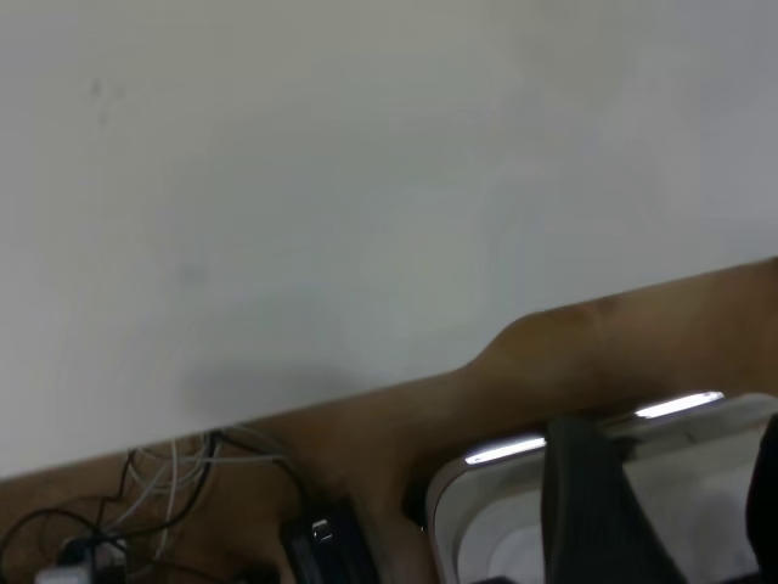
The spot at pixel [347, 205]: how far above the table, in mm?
0 mm.
